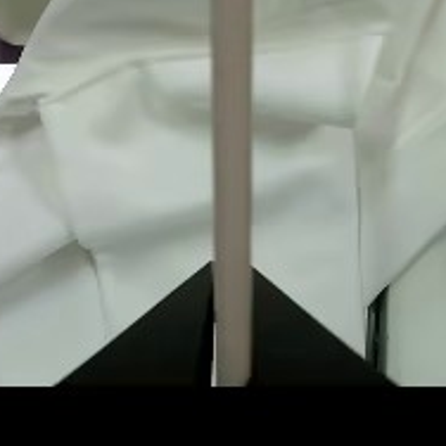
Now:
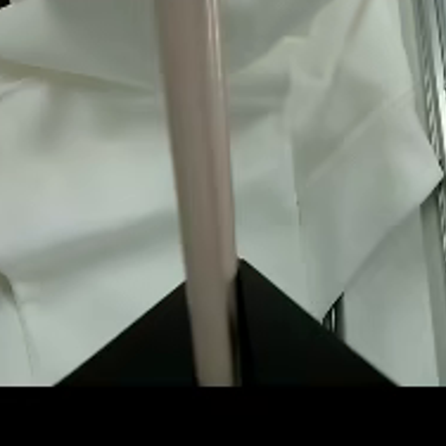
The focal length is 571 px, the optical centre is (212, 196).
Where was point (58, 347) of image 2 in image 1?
[129, 310]
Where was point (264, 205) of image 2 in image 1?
[322, 195]
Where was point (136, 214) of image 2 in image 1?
[203, 198]
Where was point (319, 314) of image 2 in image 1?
[367, 300]
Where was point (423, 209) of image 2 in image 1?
out of view
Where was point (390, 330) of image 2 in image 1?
[437, 322]
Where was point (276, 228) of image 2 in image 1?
[332, 218]
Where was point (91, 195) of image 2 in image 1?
[164, 179]
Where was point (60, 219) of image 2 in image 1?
[136, 198]
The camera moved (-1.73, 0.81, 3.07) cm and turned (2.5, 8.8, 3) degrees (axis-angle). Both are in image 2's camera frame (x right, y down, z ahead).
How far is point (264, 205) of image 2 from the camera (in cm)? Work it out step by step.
Match in image 1: (322, 195)
Lens distortion: small
With the camera's turn undone = (322, 195) rotated by (-2.5, -8.8, -3) degrees = (233, 216)
Disparity in x = 233 − 264 = -31 px
Pixels from centre = 233 − 212 = 21 px
Depth = (focal length × move right − pixels from centre × move ahead) ÷ disparity = (571 × (-1.73) − 21 × 3.07) ÷ (-31) = (-987.83 − 64.47) ÷ (-31) = -1052.3 ÷ (-31) = 33.9 cm
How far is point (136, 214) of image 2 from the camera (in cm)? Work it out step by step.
Match in image 1: (203, 198)
Lens distortion: small
With the camera's turn undone = (203, 198) rotated by (-2.5, -8.8, -3) degrees = (115, 226)
Disparity in x = 115 − 136 = -21 px
Pixels from centre = 115 − 212 = -97 px
Depth = (focal length × move right − pixels from centre × move ahead) ÷ disparity = (571 × (-1.73) − (-97) × 3.07) ÷ (-21) = (-987.83 − (-297.79)) ÷ (-21) = -690.04 ÷ (-21) = 32.9 cm
